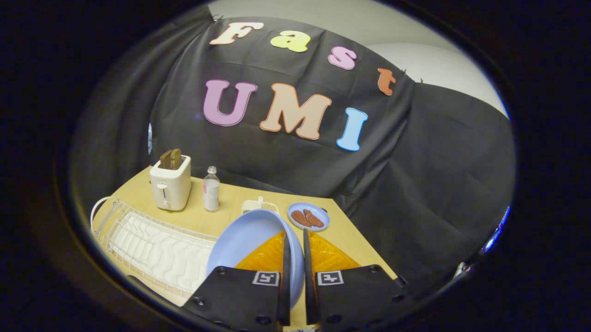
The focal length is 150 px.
From where the picture was taken, the worktop at pixel 351,240 is about 554 mm away.
From where the picture was taken, the spot at 281,137 is about 799 mm away.
From where the picture was taken, the spot at 220,108 is about 674 mm away.
From where the picture was taken, the spot at 265,103 is about 713 mm away.
From where the picture was taken, the spot at 401,251 is about 678 mm away.
From where the picture was taken, the spot at 264,117 is about 742 mm away.
distance from the spot at 281,137 to the worktop at pixel 351,240 is roughly 677 mm
